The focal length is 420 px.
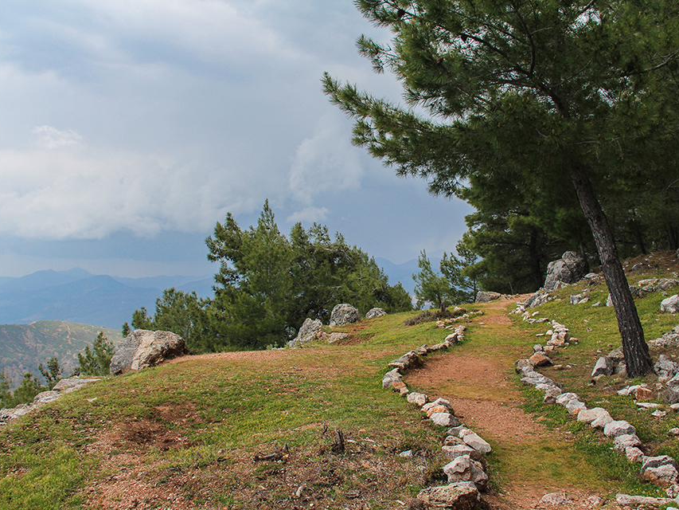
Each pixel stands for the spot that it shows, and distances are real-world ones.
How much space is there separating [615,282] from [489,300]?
74.9ft

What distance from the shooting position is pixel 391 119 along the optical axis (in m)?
9.82

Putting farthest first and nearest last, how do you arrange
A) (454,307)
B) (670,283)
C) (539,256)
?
(539,256), (454,307), (670,283)

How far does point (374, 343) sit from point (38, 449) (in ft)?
43.0

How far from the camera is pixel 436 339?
17107 millimetres

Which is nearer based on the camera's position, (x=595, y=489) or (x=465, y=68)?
(x=595, y=489)

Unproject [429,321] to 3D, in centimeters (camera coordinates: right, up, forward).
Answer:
(469, -346, 2161)

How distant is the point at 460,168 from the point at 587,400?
5999 mm

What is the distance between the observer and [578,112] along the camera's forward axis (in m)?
9.81

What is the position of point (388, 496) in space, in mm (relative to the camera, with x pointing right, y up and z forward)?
(579, -2872, 4942)

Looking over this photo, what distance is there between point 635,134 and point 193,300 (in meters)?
33.9

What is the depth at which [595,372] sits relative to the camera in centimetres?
984

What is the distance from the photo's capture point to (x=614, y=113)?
321 inches

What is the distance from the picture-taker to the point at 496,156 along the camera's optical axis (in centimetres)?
956

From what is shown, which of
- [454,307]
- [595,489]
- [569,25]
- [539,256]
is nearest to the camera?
[595,489]

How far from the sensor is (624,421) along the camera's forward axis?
6.48m

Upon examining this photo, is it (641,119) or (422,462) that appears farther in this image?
(641,119)

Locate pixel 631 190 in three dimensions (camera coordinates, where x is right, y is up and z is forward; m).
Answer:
(9.59, 2.13, 13.54)

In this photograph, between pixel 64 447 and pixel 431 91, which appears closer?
pixel 64 447

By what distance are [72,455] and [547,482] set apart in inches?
277

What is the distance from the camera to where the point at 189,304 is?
34598 mm

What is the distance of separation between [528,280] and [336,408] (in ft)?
113

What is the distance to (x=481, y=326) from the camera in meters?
19.3
